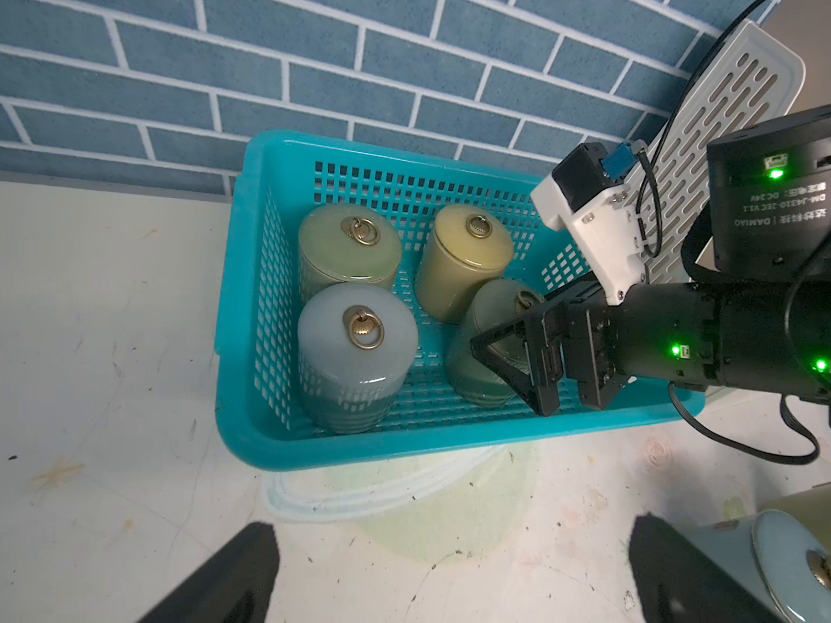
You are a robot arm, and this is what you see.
Prompt: Give the fingertip-relative position of the teal basket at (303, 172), gripper frame.
a. left: 132 mm / up: 43 mm / forward: 284 mm
b. right: 132 mm / down: 43 mm / forward: 284 mm
c. right: 132 mm / up: 43 mm / forward: 284 mm
d. left: 132 mm / down: 43 mm / forward: 284 mm
Response: a

